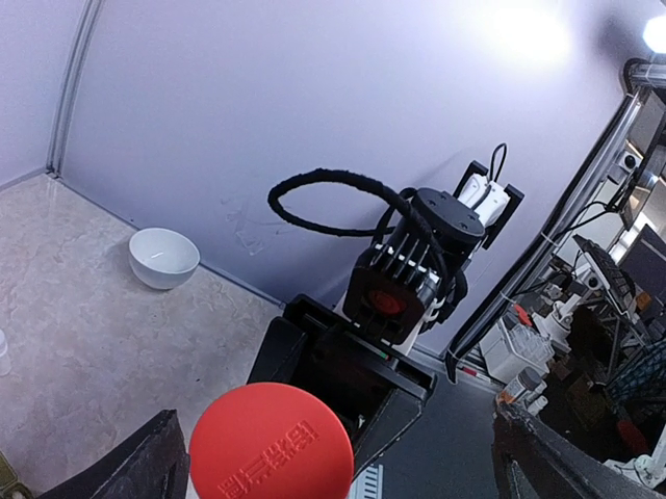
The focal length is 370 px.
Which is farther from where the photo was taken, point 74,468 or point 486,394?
point 486,394

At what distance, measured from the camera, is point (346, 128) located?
61.1cm

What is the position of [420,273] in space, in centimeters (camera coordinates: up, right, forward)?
(-1.0, 3.5, 14.6)

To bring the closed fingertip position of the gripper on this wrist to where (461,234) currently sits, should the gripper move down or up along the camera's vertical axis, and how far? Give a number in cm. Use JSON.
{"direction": "up", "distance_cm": 6.1}

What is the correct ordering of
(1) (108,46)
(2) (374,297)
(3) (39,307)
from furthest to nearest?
(1) (108,46)
(3) (39,307)
(2) (374,297)

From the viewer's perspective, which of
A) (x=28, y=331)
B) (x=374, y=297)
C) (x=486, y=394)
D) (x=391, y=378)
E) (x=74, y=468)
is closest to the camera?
(x=374, y=297)

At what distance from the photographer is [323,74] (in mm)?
575

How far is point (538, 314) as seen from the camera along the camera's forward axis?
3.981 feet

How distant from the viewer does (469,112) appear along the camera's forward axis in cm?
57.2

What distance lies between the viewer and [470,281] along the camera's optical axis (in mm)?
707

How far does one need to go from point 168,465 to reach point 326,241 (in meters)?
0.63

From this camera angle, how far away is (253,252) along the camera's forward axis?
73.4 centimetres

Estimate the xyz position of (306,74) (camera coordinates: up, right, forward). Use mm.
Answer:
(300, -47, 578)

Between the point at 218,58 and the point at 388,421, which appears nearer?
the point at 388,421

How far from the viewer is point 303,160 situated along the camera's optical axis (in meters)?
0.64

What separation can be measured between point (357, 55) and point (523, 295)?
0.56 m

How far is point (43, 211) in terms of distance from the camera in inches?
21.20

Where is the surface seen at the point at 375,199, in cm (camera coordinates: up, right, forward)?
(9.2, 7.4, 66.0)

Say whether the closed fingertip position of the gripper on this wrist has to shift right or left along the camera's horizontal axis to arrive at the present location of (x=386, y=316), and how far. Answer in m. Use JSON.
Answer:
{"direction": "right", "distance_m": 0.022}

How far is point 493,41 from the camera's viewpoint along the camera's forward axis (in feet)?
1.68

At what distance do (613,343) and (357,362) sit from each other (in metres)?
3.91

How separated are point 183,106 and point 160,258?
28.9 centimetres

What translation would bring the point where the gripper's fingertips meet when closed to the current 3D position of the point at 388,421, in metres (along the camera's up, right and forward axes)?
(-0.034, 0.026, 0.073)

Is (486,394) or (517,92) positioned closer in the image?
(517,92)

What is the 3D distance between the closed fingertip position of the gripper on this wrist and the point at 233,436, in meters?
0.03

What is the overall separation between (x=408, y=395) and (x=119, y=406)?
369 mm

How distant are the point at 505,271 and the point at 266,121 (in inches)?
21.37
